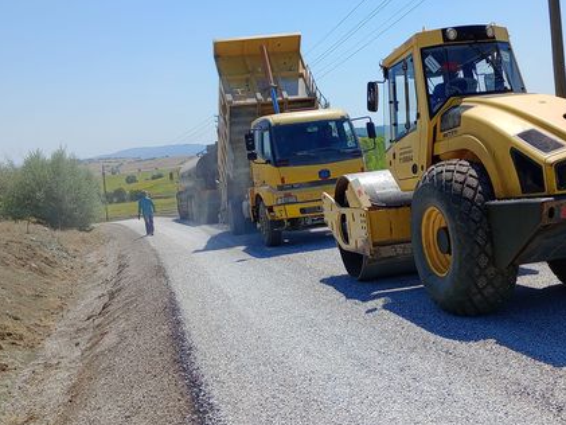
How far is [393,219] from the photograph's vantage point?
8.60 metres

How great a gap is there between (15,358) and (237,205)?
35.3 feet

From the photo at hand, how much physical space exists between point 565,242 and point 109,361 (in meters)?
4.82

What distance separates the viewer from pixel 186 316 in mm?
8754

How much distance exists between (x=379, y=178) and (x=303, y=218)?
6.27 meters

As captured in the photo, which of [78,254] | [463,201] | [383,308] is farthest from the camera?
[78,254]

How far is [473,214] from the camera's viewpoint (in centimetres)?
628

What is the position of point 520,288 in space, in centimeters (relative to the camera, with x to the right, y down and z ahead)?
(258, 83, 783)

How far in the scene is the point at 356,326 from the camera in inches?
277

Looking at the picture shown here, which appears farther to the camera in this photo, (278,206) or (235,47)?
(235,47)

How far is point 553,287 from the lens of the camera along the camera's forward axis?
7.70 meters

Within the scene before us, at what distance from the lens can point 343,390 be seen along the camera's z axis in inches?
202

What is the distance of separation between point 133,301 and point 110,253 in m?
11.5

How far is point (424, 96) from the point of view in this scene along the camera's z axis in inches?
310

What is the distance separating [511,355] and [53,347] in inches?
273

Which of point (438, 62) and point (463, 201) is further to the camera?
point (438, 62)

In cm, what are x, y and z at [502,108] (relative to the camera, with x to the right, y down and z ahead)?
(204, -97, 673)

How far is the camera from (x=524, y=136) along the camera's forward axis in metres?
6.14

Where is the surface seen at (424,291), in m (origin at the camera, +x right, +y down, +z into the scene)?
(1.61, 0.90, 8.31)

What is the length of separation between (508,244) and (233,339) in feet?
9.23

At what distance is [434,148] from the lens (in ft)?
25.5

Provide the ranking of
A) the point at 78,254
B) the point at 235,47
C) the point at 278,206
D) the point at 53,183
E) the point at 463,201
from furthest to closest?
the point at 53,183, the point at 78,254, the point at 235,47, the point at 278,206, the point at 463,201

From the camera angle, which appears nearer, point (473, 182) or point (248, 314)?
point (473, 182)
